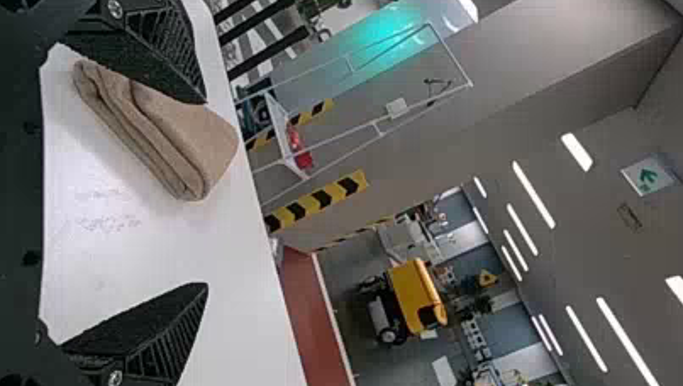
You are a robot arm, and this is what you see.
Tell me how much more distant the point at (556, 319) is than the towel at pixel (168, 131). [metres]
About 8.53 m.
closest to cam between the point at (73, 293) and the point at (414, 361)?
The point at (73, 293).
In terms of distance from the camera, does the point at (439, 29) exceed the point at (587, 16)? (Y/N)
Y.
